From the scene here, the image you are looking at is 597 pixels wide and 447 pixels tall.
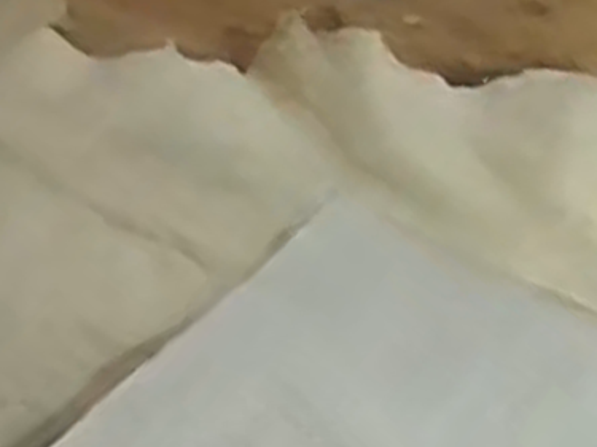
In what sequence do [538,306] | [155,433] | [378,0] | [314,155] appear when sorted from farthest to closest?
[378,0]
[314,155]
[538,306]
[155,433]

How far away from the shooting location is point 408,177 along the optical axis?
1.647 ft

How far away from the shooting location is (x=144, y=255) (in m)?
0.471

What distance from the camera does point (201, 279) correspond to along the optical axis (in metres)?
0.464

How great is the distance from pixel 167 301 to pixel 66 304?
3.6 centimetres

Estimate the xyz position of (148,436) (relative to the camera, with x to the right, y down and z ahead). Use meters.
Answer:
(-0.047, 0.067, 0.405)

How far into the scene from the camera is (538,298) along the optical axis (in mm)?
462

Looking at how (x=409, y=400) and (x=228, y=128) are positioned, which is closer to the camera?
(x=409, y=400)

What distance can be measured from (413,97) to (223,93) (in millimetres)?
80

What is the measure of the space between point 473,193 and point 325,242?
0.222ft

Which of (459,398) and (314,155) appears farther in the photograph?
(314,155)

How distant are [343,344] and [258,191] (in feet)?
0.253

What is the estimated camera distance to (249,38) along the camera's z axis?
57.3cm

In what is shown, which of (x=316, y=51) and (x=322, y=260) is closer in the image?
(x=322, y=260)

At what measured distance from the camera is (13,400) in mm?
429

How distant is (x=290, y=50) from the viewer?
54.3cm

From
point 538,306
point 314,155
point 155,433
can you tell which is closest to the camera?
point 155,433

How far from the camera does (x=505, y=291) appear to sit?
463 mm

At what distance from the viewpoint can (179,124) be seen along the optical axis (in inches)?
19.83

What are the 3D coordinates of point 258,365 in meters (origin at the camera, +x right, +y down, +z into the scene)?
(-0.013, 0.048, 0.429)

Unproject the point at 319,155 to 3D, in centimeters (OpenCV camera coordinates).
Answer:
(0.9, -2.8, 50.5)

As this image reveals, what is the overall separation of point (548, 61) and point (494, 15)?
0.118 ft

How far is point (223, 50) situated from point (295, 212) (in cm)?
11.5
